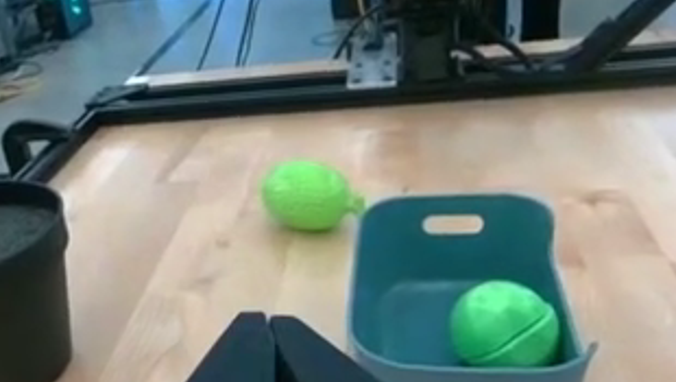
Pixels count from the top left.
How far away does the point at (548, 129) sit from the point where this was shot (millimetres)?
659 millimetres

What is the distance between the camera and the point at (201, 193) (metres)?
0.603 metres

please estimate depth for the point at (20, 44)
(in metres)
4.445 metres

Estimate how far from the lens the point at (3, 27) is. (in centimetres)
417.8 centimetres

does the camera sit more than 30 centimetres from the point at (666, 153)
yes

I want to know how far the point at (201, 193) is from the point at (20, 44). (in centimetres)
443.3 centimetres

